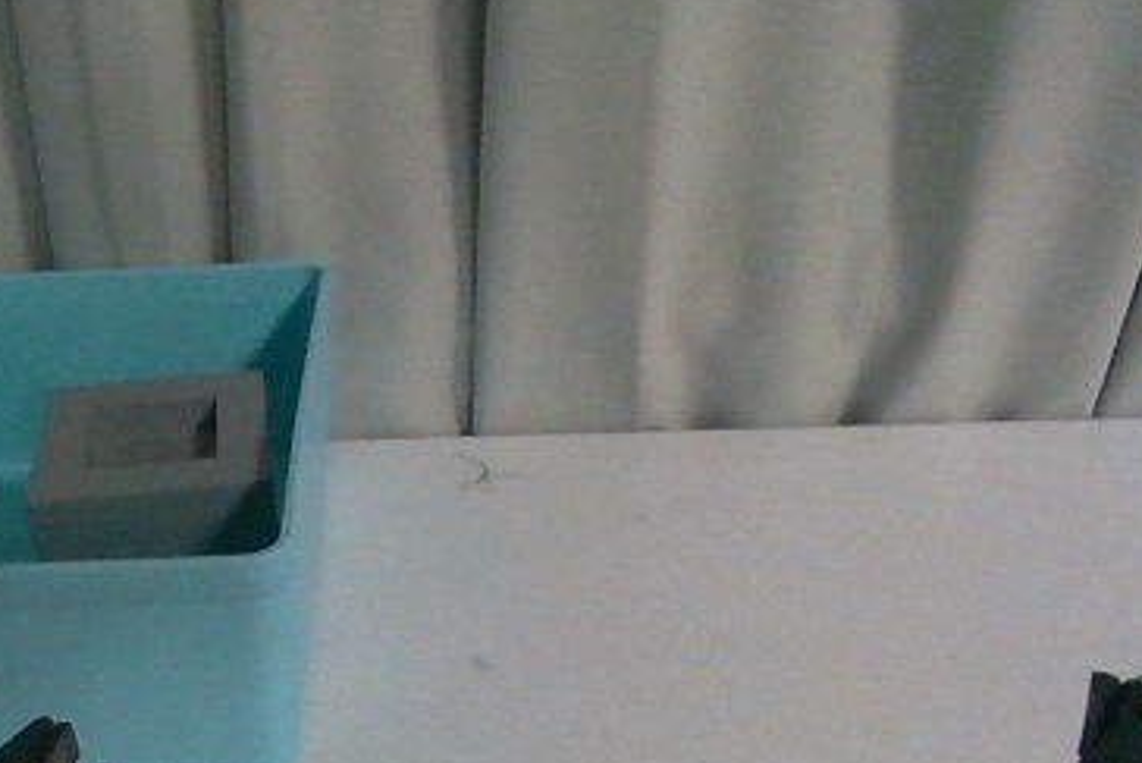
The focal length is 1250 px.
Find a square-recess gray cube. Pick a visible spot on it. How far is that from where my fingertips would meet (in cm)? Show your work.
Where the fingertips would meet: pixel (529, 729), depth ≈ 10.0 cm
Square-recess gray cube: pixel (149, 466), depth ≈ 46.5 cm
Forward = object depth - fingertip depth = 46.5 - 10.0 = 36.5 cm
Right of the fingertips ≈ -11.3 cm
Down from the fingertips ≈ -1.6 cm
Straight-line distance = √(forward² + right² + down²) = √(36.5² + (-11.3)² + (-1.6)²) = 38.2 cm
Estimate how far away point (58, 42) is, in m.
0.523
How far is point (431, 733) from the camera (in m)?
0.460
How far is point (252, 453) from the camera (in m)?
0.472
